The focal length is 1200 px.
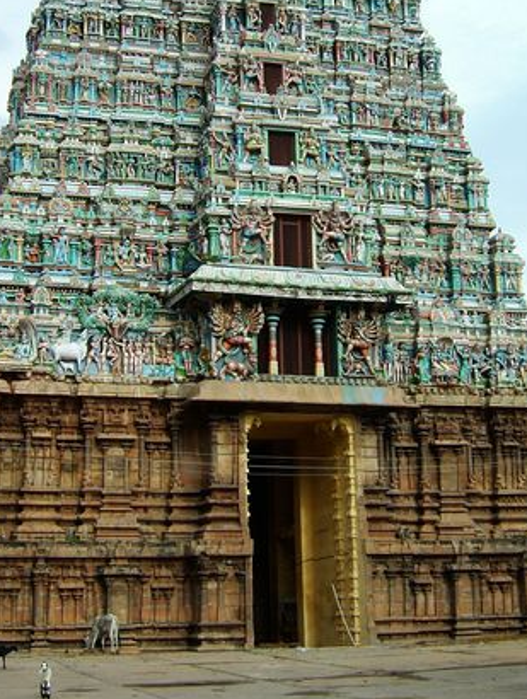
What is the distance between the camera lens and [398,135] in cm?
4354

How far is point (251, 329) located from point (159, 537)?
6.78 m

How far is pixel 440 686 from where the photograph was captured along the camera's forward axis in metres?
21.2

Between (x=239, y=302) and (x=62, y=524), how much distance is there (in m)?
8.43

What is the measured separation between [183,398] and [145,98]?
11.3 meters

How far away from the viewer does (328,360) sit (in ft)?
123

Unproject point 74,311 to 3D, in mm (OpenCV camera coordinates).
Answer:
(-5869, -1190, 37155)

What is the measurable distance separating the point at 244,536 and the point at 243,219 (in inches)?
388

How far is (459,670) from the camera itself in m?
24.7

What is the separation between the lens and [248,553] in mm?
34980

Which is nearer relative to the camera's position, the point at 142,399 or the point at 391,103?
the point at 142,399

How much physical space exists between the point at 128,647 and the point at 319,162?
16630 millimetres

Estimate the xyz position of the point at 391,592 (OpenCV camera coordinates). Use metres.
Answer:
(3.85, 7.31, 36.49)

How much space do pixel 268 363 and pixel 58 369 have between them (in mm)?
6343

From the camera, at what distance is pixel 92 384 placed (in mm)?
35953

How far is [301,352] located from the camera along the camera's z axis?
123 ft

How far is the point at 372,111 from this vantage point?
43.2 meters

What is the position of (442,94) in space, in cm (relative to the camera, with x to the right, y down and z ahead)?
(673, -957, 4494)

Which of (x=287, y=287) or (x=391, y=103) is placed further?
(x=391, y=103)

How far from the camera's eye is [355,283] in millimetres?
37340
